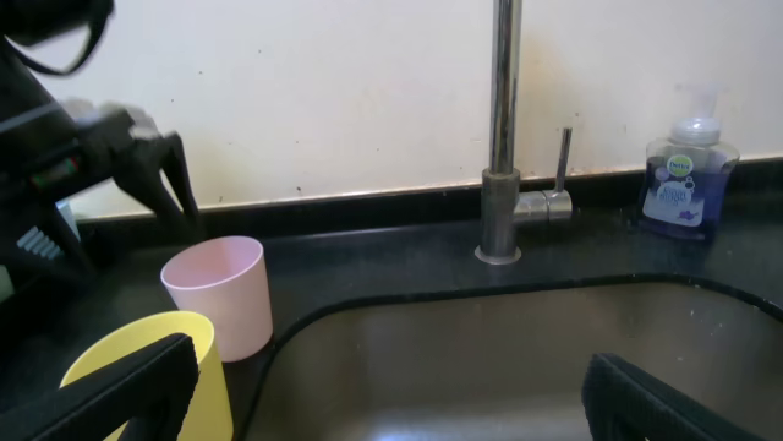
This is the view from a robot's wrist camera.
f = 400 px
Find the distance between the pink cup seen at (220, 294) and the camera.
(a) 11.5 in
(b) 6.0 in
a
Find the distance between the soap bottle seen at (689, 178) and the camera.
(a) 32.1 in
(b) 16.1 in
(c) 8.1 in
b
Find the distance between the faucet seen at (500, 184) and the camera.
(a) 15.0 in
(b) 7.4 in
(c) 3.6 in
(d) 30.7 in
a
Relative to my gripper, is the pink cup seen at (220, 294) on the left or the right?
(a) left
(b) right
a
What's the left-right separation from the fingertips to the faucet seen at (500, 184)?
(a) left: 3.9 in
(b) right: 3.9 in
b
